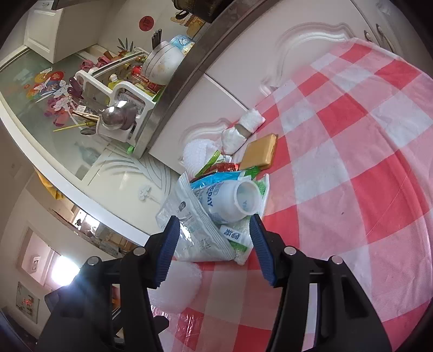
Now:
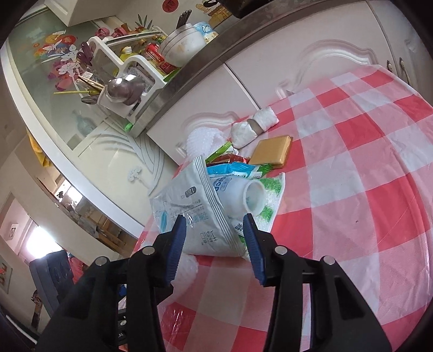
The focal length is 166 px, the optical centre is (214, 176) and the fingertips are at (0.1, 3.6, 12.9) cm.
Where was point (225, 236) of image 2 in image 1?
[217, 242]
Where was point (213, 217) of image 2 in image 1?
[203, 226]
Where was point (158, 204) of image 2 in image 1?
[161, 219]
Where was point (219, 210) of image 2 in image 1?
[207, 220]
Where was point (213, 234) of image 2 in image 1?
[207, 242]
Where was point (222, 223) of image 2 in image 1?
[211, 231]
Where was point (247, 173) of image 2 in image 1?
[235, 179]
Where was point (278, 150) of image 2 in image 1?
[263, 150]
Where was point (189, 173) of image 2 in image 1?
[177, 190]
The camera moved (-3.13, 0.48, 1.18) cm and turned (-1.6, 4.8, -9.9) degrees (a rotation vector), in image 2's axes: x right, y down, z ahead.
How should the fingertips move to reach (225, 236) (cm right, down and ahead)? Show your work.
Same point in image 1: (217, 242)
Lens distortion: small
With the camera's turn undone = (217, 242) rotated by (1.6, -4.8, 9.9) degrees = (192, 235)
Shift in x = 192 - 225 = -33 px
Pixels from centre = 192 - 214 = -22 px
Depth = (focal length * move right - pixels from centre * move ahead) / shift = (166 * (-3.13) - (-22) * 1.18) / (-33) = (-519.58 - (-25.96)) / (-33) = -493.62 / (-33) = 15.0 cm
Right of the camera ~ 1.1 cm
Down from the camera ~ 5.7 cm
From the fingertips = (right, down, depth) - fingertips = (1.1, 5.7, 15.0) - (0.1, 3.6, 12.9) = (1.0, 2.1, 2.1) cm
Between the fingers? no
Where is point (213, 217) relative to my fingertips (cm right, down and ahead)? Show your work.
Same point in image 1: (203, 226)
Lens distortion: small
With the camera's turn undone = (203, 226) rotated by (1.6, -4.8, 9.9) degrees = (181, 218)
Shift in x = 181 - 213 = -32 px
Pixels from centre = 181 - 214 = -33 px
Depth = (focal length * move right - pixels from centre * move ahead) / shift = (166 * (-3.13) - (-33) * 1.18) / (-32) = (-519.58 - (-38.94)) / (-32) = -480.64 / (-32) = 15.0 cm
Right of the camera = (x - centre x) * depth / focal length = (213 - 214) * 15.0 / 166 = -0.1 cm
Down from the camera = (y - centre y) * depth / focal length = (217 - 176) * 15.0 / 166 = 3.7 cm
From the fingertips = (right, down, depth) - fingertips = (-0.1, 3.7, 15.0) - (0.1, 3.6, 12.9) = (-0.2, 0.1, 2.1) cm
Between the fingers? no
